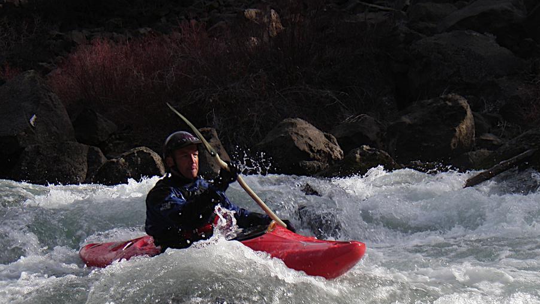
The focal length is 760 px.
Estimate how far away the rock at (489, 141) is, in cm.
1037.5
